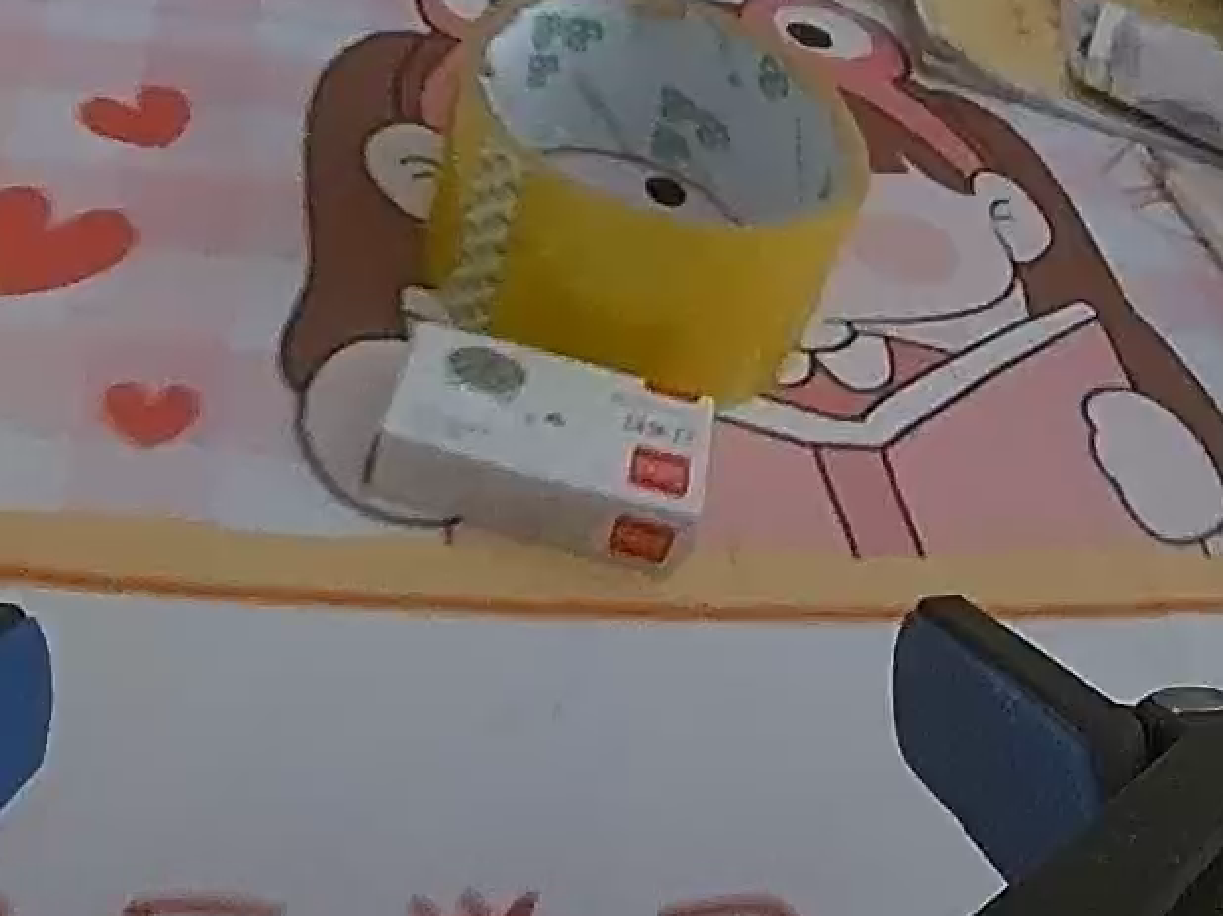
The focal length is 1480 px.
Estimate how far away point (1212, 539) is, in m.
0.27
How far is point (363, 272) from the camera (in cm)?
29.2
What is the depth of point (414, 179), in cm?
32.0
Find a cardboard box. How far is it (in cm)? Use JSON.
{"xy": [509, 440], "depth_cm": 24.0}
